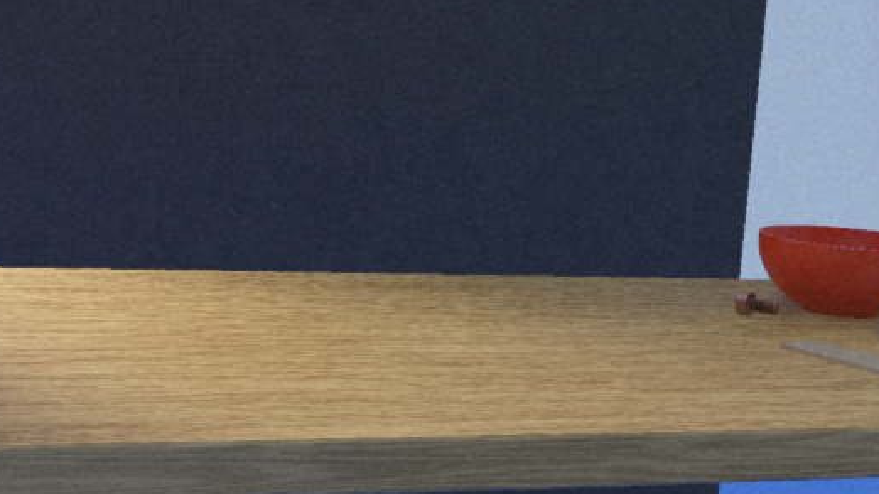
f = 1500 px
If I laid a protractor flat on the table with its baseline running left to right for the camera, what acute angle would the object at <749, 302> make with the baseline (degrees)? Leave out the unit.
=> 39
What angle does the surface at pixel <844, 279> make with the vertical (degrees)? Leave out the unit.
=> 23
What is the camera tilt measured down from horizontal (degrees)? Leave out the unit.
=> 8
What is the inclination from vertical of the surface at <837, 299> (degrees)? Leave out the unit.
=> 45
